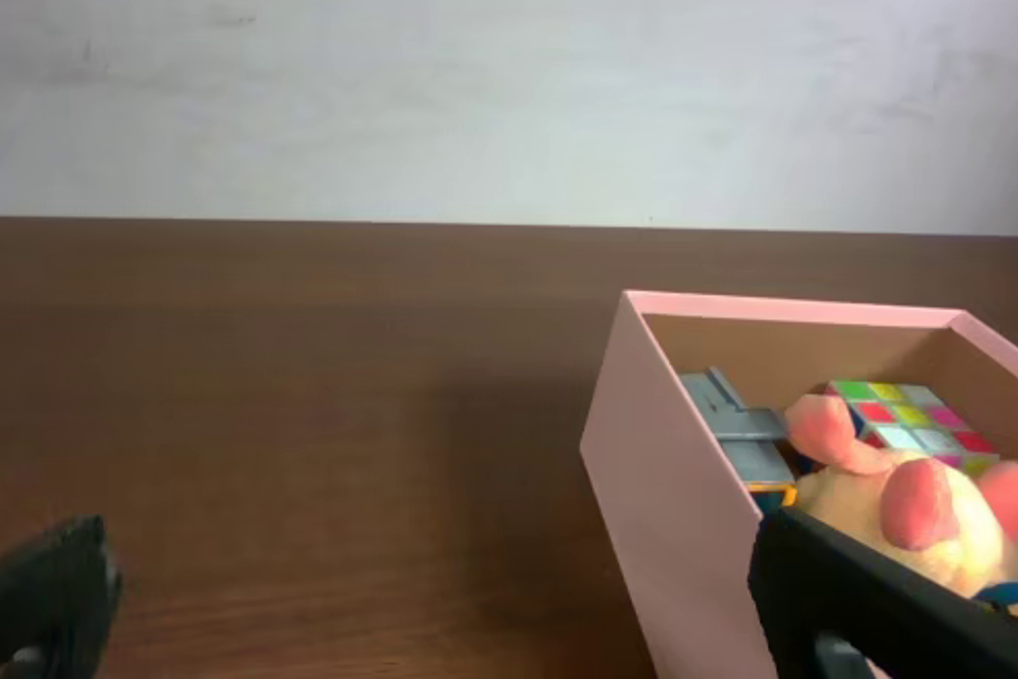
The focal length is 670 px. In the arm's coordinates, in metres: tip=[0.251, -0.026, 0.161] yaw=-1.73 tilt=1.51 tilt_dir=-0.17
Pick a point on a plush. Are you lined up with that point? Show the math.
Plush: at (940, 521)
Spot straight below the gripper: below the image
Gap right in the image ≈ 0.179 m
Gap up in the image ≈ 0.094 m
Image right, in the arm's axes = (cos(yaw), sin(yaw)) = (cos(-1.73), sin(-1.73)) = (-0.159, -0.987)
Image up, in the arm's axes = (-sin(yaw), cos(yaw)) = (0.987, -0.159)
Move = gap right × image right + gap up × image up = 0.179 × (-0.159, -0.987) + 0.094 × (0.987, -0.159) = (0.064, -0.192) m
Goal = tip + move = (0.251, -0.026) + (0.064, -0.192) = (0.315, -0.218) m
Length of the move = √(0.064² + (-0.192)²) = 0.202 m
Lined up (within 0.02 m)? 0.202 ≥ 0.02, so no
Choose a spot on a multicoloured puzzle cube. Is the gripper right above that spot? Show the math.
Multicoloured puzzle cube: at (903, 419)
Spot straight below the gripper: below the image
Gap right in the image ≈ 0.245 m
Gap up in the image ≈ 0.196 m
Image right, in the arm's axes = (cos(yaw), sin(yaw)) = (cos(-1.73), sin(-1.73)) = (-0.159, -0.987)
Image up, in the arm's axes = (-sin(yaw), cos(yaw)) = (0.987, -0.159)
Move = gap right × image right + gap up × image up = 0.245 × (-0.159, -0.987) + 0.196 × (0.987, -0.159) = (0.154, -0.273) m
Goal = tip + move = (0.251, -0.026) + (0.154, -0.273) = (0.405, -0.299) m
Length of the move = √(0.154² + (-0.273)²) = 0.313 m
Lined up (within 0.02 m)? 0.313 ≥ 0.02, so no
